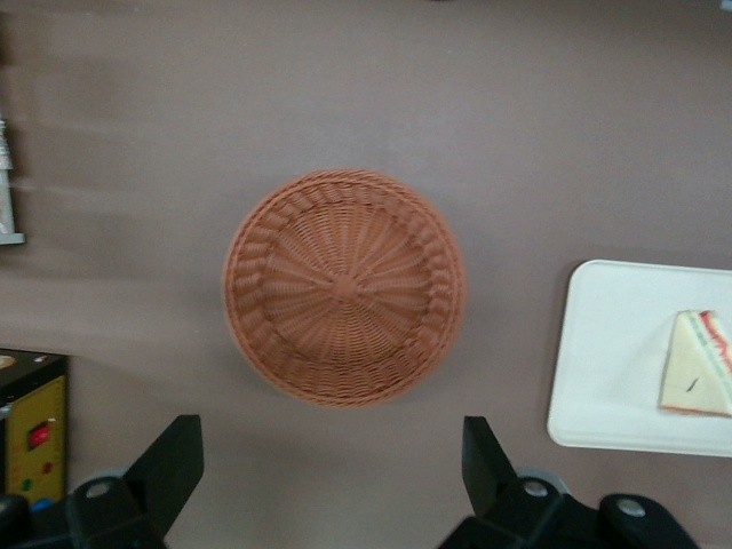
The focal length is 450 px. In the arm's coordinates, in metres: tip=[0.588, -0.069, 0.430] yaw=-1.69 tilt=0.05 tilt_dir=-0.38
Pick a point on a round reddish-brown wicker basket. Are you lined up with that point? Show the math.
Round reddish-brown wicker basket: at (344, 273)
Where the gripper would land: (354, 283)
Gap right in the picture ≈ -0.011 m
Gap up in the picture ≈ 0.012 m
Picture right, in the arm's axes = (cos(yaw), sin(yaw)) = (cos(-1.69), sin(-1.69)) = (-0.119, -0.993)
Picture up, in the arm's axes = (-sin(yaw), cos(yaw)) = (0.993, -0.119)
Move = gap right * picture right + gap up * picture up = -0.011 * (-0.119, -0.993) + 0.012 * (0.993, -0.119) = (0.013, 0.009) m
Goal = tip + move = (0.588, -0.069) + (0.013, 0.009) = (0.601, -0.060) m
Distance to move = sqrt(0.013^2 + 0.009^2) = 0.016 m
Lined up (within 0.02 m)? 0.016 < 0.02, so yes
